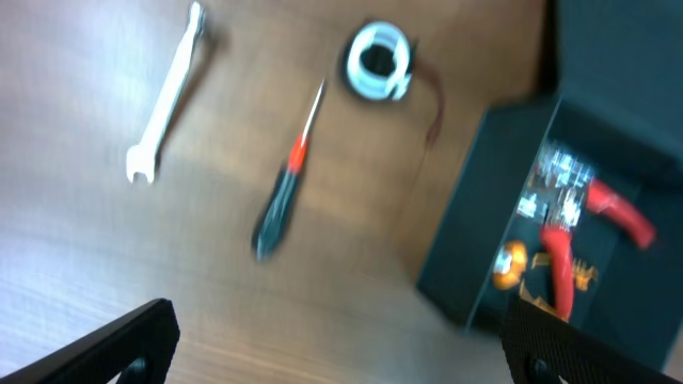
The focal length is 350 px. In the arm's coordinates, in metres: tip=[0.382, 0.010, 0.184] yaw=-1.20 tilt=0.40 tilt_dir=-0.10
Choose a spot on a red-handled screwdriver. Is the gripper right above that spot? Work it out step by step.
Red-handled screwdriver: at (273, 220)
Where the gripper would land: (296, 209)
Error right in the picture ≈ -0.018 m
Error up in the picture ≈ -0.006 m
Picture right, in the arm's axes = (cos(yaw), sin(yaw)) = (cos(-1.20), sin(-1.20)) = (0.362, -0.932)
Picture up, in the arm's axes = (-sin(yaw), cos(yaw)) = (0.932, 0.362)
Move = error right × picture right + error up × picture up = -0.018 × (0.362, -0.932) + (-0.006) × (0.932, 0.362) = (-0.012, 0.015) m
New position = tip + move = (0.382, 0.010) + (-0.012, 0.015) = (0.370, 0.025) m
Length of the move = √((-0.012)² + 0.015²) = 0.019 m
Lined up (within 0.02 m)? 0.019 < 0.02, so yes
